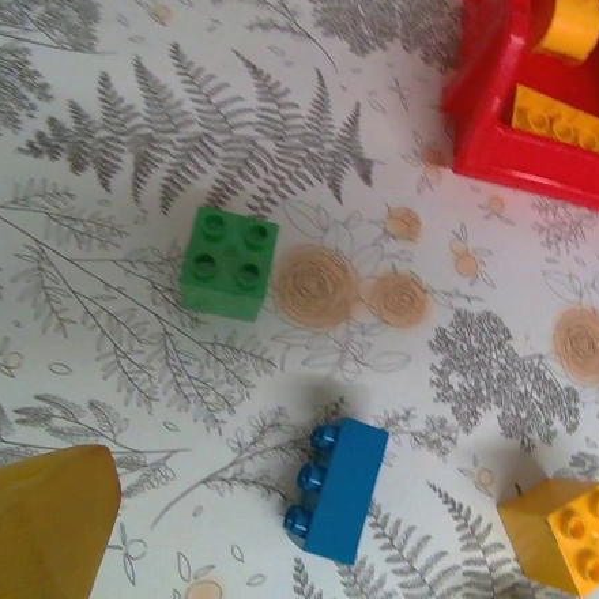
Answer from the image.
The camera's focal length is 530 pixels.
Prompt: need the TCP aimed at the orange block at pixel (x=564, y=527), camera frame up or down?
Response: Down from the camera's view.

Prompt: Q: lateral offset of the orange block at pixel (x=564, y=527) from the end effector's fingertips. [mm] No need to be exact.
Response: That's 72 millimetres right.

Prompt: what correction lines the end effector up with the blue lego at pixel (x=336, y=483)? horizontal and vertical
[mm] No need to be exact.
Response: Move 14 millimetres left and 79 millimetres down.

Prompt: How far to the side of the end effector does the small square green lego at pixel (x=228, y=257) lie in mm? No need to be exact.
Response: It's 55 millimetres left.

